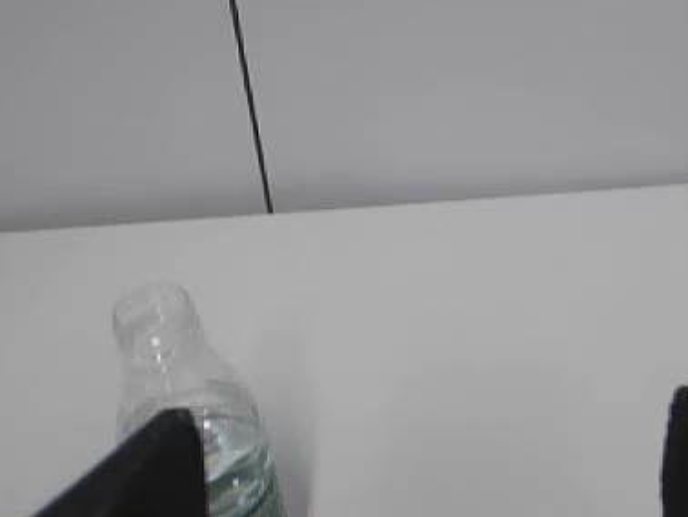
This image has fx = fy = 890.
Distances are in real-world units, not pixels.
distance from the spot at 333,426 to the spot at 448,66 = 0.276 m
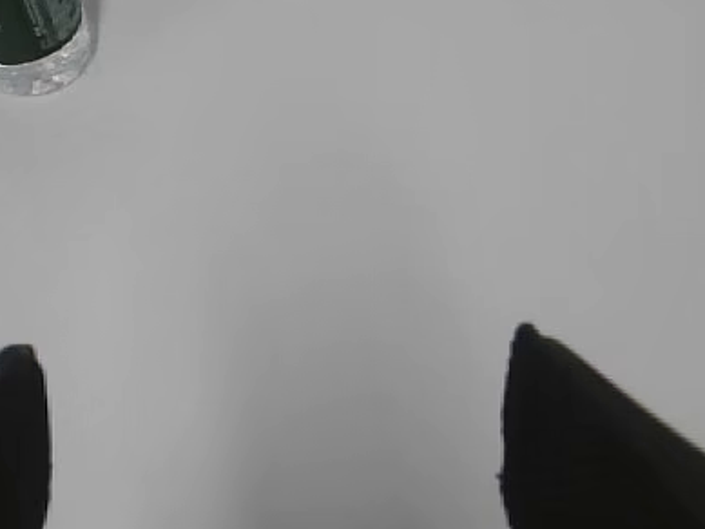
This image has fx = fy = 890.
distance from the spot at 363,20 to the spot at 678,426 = 0.250 m
